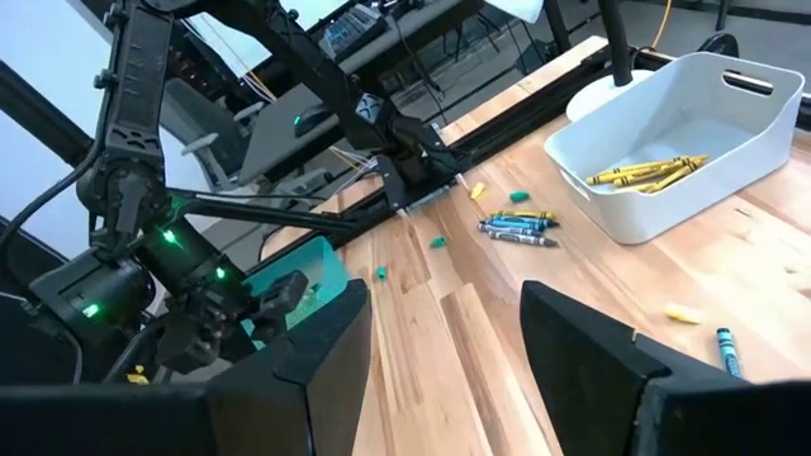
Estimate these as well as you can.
Operator: Moving forward 330 mm along where it's aimed, does the hand stay short of the blue crayon @ (725, 336)? True or false?
Robot: False.
Operator: You're looking through the wrist camera. How would you move to aim straight at the blue crayon @ (725, 336) (mm)? A rough figure will do. Just the number. Count left and down as positive.
Robot: [-224, 129]
